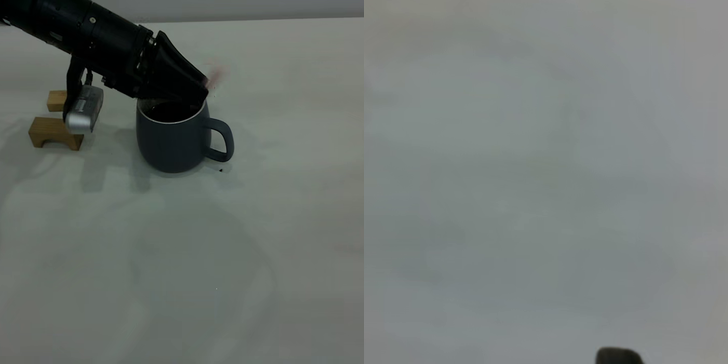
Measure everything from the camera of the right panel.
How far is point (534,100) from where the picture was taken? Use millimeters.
610 mm.
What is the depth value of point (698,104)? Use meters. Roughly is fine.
0.63 m.
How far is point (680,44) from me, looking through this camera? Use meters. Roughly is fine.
0.66 m.
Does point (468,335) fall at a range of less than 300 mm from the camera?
No.
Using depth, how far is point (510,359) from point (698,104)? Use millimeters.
300 mm.
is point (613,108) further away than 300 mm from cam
Yes.
